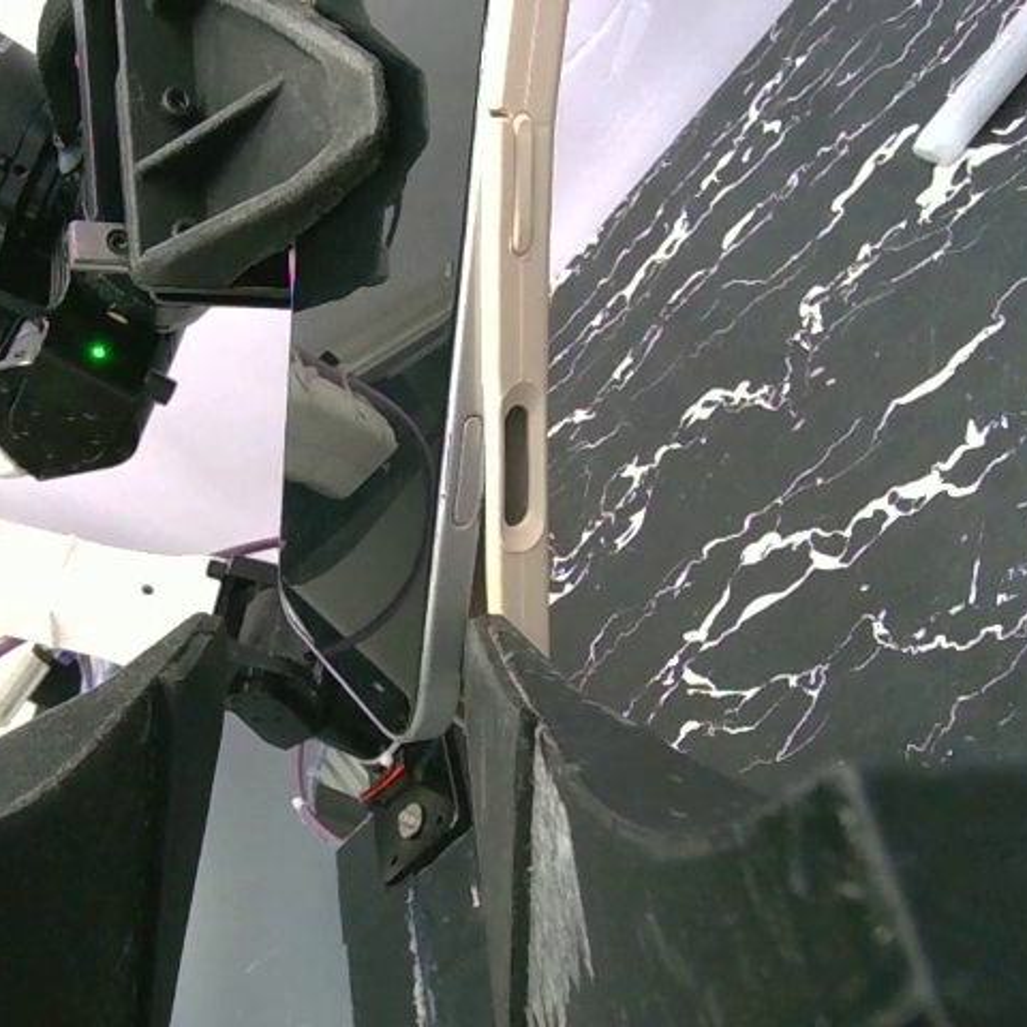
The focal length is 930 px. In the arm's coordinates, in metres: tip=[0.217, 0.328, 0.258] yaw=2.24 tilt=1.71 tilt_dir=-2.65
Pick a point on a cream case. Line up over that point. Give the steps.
Cream case: pixel (531, 259)
Where the gripper would land: (414, 673)
Offset right in the picture: about 0.060 m
Offset up in the picture: about 0.016 m
Picture right, in the arm's axes = (cos(yaw), sin(yaw)) = (cos(2.24), sin(2.24)) = (-0.620, 0.784)
Picture up, in the arm's axes = (-sin(yaw), cos(yaw)) = (-0.784, -0.620)
Move = offset right * picture right + offset up * picture up = 0.060 * (-0.620, 0.784) + 0.016 * (-0.784, -0.620) = (-0.050, 0.037) m
New position = tip + move = (0.217, 0.328) + (-0.050, 0.037) = (0.167, 0.365) m
Length of the move = sqrt((-0.050)^2 + 0.037^2) = 0.062 m
Already lined up (within 0.02 m)? 0.062 >= 0.02, so no
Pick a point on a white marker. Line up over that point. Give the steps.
White marker: pixel (991, 75)
Where the gripper would land: (414, 673)
Offset right in the picture: about 0.186 m
Offset up in the picture: about 0.336 m
Picture right, in the arm's axes = (cos(yaw), sin(yaw)) = (cos(2.24), sin(2.24)) = (-0.620, 0.784)
Picture up, in the arm's axes = (-sin(yaw), cos(yaw)) = (-0.784, -0.620)
Move = offset right * picture right + offset up * picture up = 0.186 * (-0.620, 0.784) + 0.336 * (-0.784, -0.620) = (-0.379, -0.062) m
New position = tip + move = (0.217, 0.328) + (-0.379, -0.062) = (-0.162, 0.266) m
Length of the move = sqrt((-0.379)^2 + (-0.062)^2) = 0.384 m
Already lined up (within 0.02 m)? 0.384 >= 0.02, so no
